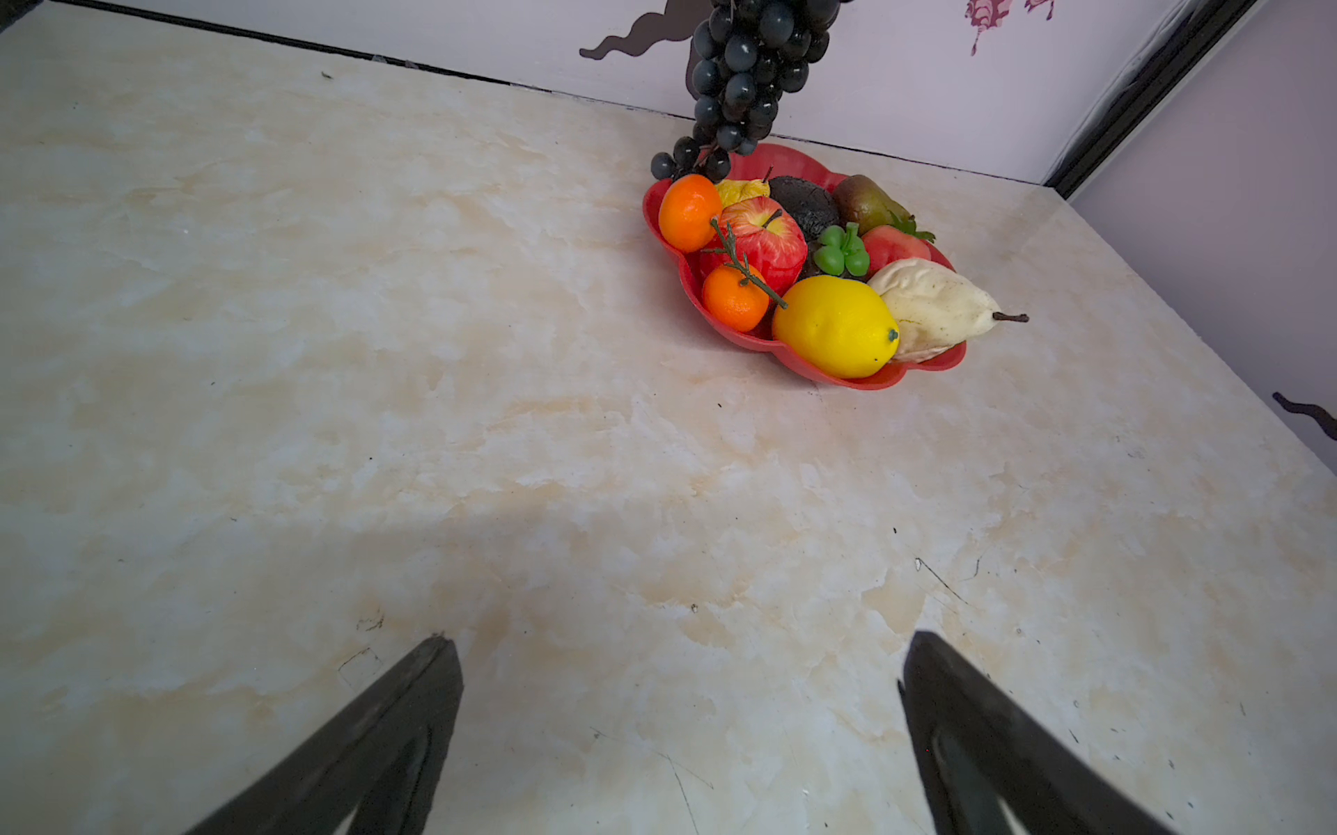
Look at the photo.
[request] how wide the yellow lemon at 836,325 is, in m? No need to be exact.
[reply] About 0.07 metres.
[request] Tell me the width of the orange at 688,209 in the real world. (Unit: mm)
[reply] About 32 millimetres.
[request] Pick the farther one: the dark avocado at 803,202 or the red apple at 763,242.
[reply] The dark avocado.
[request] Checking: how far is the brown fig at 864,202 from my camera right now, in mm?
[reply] About 380 millimetres.
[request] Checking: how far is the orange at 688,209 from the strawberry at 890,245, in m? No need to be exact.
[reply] About 0.17 metres.
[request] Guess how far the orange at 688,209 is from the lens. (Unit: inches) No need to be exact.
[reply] About 11 inches.
